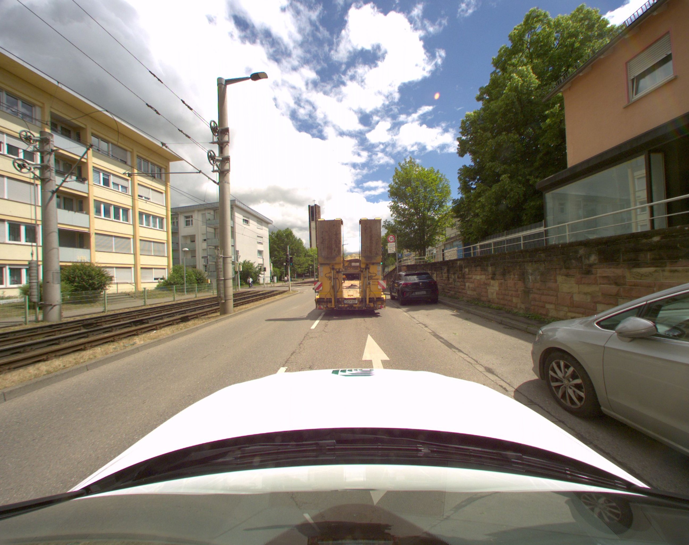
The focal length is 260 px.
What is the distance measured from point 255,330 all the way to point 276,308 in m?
4.59

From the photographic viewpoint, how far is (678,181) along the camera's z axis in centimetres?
664

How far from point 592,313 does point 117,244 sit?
29855mm

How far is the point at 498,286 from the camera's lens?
854 centimetres

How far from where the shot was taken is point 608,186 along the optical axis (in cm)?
788

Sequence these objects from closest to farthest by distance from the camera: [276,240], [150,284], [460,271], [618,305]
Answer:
[618,305], [460,271], [150,284], [276,240]

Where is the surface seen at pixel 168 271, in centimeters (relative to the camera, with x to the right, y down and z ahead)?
(-1906, 6, 2722)

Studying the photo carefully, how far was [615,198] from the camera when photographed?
301 inches

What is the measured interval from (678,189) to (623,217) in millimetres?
1134

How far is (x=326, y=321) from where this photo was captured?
27.4 feet

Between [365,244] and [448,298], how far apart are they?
557 centimetres

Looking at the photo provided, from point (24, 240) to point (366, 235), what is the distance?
22443mm

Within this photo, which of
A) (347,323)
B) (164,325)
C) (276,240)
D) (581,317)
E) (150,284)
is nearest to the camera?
(581,317)

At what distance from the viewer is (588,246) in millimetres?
5203

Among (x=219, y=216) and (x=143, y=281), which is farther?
(x=143, y=281)

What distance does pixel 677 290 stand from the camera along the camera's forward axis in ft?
6.18

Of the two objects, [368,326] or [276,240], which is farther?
[276,240]

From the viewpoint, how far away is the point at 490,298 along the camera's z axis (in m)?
9.03

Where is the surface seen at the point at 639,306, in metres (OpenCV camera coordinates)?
(2.41, 0.29, 2.14)

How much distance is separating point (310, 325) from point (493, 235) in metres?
11.4

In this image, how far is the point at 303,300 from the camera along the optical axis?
1535 cm

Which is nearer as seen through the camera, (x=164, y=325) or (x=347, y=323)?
(x=347, y=323)

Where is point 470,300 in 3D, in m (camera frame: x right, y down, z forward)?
(4.95, 1.19, 10.51)
